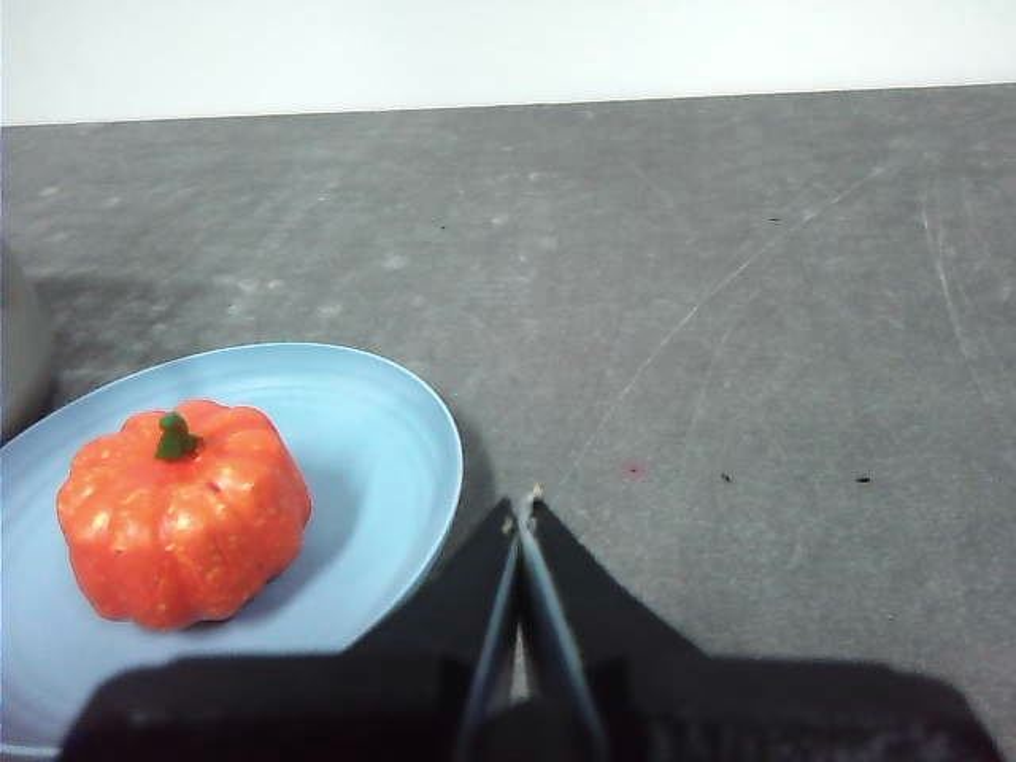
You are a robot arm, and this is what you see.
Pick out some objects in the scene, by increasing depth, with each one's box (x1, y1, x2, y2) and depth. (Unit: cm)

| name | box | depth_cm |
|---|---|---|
| orange pumpkin | [57, 400, 311, 629] | 22.2 |
| light blue plate | [0, 344, 462, 756] | 31.3 |

